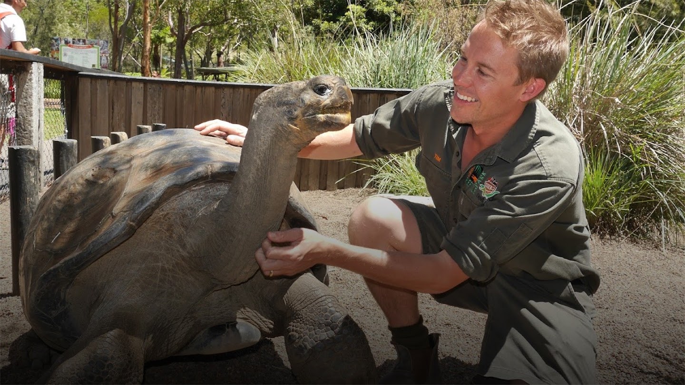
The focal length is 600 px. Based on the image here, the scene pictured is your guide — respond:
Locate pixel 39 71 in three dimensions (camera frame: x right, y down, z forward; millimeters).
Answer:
(-2692, -1079, 5363)

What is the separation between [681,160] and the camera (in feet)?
15.9

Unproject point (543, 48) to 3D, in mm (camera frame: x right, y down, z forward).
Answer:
(679, -487, 2037)

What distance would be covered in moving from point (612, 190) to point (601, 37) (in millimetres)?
1785

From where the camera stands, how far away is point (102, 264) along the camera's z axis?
85.7 inches

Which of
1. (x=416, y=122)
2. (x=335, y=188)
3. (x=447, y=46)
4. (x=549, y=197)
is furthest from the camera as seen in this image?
(x=447, y=46)

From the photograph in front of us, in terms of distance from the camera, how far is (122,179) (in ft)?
7.65

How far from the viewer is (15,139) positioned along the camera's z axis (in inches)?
214

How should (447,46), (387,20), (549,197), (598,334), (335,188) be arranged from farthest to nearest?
(387,20) → (447,46) → (335,188) → (598,334) → (549,197)

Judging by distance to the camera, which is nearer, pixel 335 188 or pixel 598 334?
pixel 598 334

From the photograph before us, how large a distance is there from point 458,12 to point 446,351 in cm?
1101

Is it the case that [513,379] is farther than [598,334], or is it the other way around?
[598,334]

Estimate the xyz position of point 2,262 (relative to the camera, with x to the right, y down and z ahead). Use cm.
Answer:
(-204, 42, 363)

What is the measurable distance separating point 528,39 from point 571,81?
3441 millimetres

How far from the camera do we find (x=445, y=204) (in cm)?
247

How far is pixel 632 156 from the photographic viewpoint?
491 cm

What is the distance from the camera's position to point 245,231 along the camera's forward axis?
1.83 m

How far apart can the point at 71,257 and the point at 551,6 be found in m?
1.92

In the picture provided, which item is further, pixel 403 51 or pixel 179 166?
pixel 403 51

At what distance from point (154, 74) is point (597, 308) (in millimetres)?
24153

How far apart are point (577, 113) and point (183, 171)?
3.89 m

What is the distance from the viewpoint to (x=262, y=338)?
237 centimetres

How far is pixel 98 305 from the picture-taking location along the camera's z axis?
2055mm
